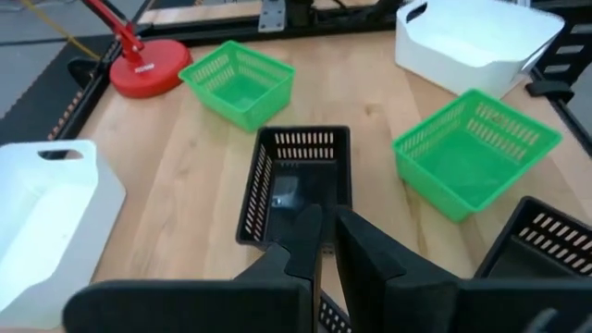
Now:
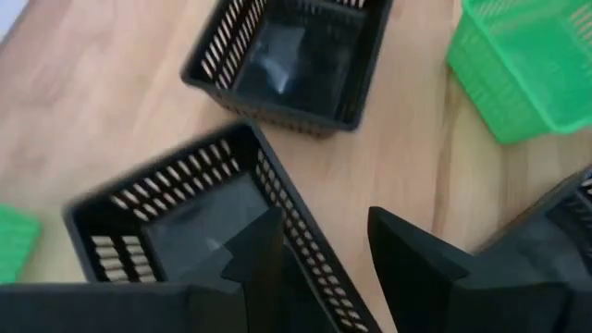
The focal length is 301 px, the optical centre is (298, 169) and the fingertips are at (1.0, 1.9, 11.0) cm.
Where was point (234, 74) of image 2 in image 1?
[262, 224]
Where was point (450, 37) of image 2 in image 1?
[395, 163]
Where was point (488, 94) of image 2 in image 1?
[432, 194]
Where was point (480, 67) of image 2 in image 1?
[419, 179]
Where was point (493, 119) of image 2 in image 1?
[443, 209]
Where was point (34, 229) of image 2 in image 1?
out of view
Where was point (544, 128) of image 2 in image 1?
[469, 210]
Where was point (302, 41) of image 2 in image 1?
[299, 185]
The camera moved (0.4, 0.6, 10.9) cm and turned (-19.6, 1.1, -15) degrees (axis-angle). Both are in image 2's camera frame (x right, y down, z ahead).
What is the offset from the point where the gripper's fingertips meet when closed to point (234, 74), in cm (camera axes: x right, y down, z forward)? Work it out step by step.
Match in image 1: (262, 224)
Lens distortion: small
Without the rotation = (262, 224) rotated by (19.6, -1.1, 15) degrees = (257, 109)
Shift in y = 109 - 74 = 35 px
Pixels from centre = 109 - 169 = -60 px
Depth = (focal length * move down - pixels from centre * move ahead) / shift = (301 * 0.6 - (-60) * 10.9) / 35 = (180.6 - (-654)) / 35 = 834.6 / 35 = 23.8 cm
Right of the camera = (x - centre x) * depth / focal length = (234 - 298) * 23.8 / 301 = -5.1 cm
Down from the camera = (y - centre y) * depth / focal length = (74 - 169) * 23.8 / 301 = -7.5 cm
Offset = (right, down, depth) - fingertips = (-5.1, -7.5, 23.8) - (1.0, 1.9, 11.0) = (-6.1, -9.4, 12.8) cm
Would the fingertips close on that exact spot? no
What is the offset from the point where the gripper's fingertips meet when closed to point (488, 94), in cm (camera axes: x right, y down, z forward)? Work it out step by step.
Match in image 1: (432, 194)
Lens distortion: small
Without the rotation = (432, 194) rotated by (19.6, -1.1, 15) degrees = (429, 125)
Shift in x = 429 - 488 = -59 px
Pixels from centre = 429 - 298 = 131 px
Depth = (focal length * move right - pixels from centre * move ahead) / shift = (301 * 0.4 - 131 * 10.9) / (-59) = (120.4 - 1427.9) / (-59) = -1307.5 / (-59) = 22.2 cm
Right of the camera: about 14.2 cm
Down from the camera: about -5.6 cm
Offset = (right, down, depth) - fingertips = (14.2, -5.6, 22.2) - (1.0, 1.9, 11.0) = (13.2, -7.5, 11.2) cm
Would the fingertips close on that exact spot? no
